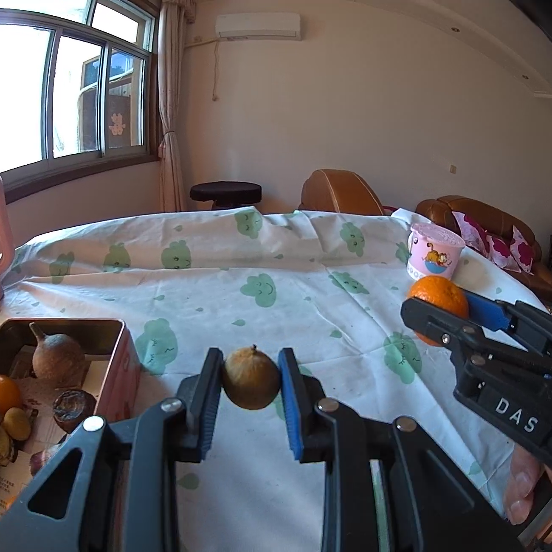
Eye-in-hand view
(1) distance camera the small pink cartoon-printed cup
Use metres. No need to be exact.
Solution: 0.32 m
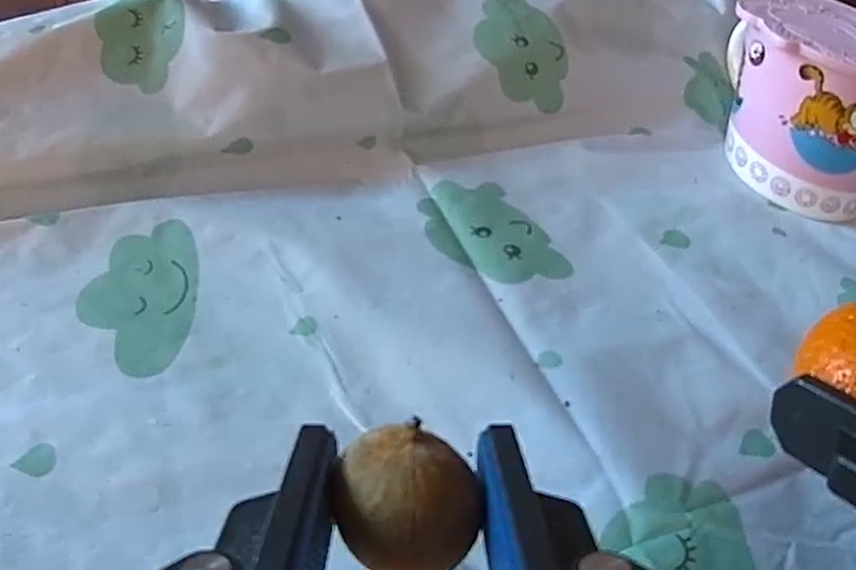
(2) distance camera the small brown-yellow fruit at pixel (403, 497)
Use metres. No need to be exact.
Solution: 0.10 m
